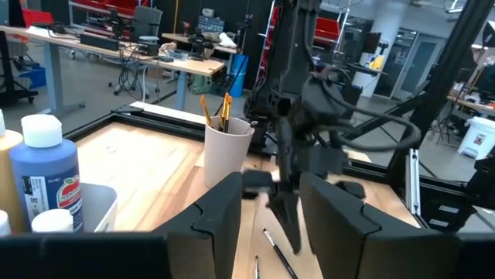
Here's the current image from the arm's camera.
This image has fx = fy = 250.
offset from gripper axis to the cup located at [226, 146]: 4.9 cm to the left, 9.1 cm down
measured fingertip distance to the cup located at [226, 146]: 30.4 cm
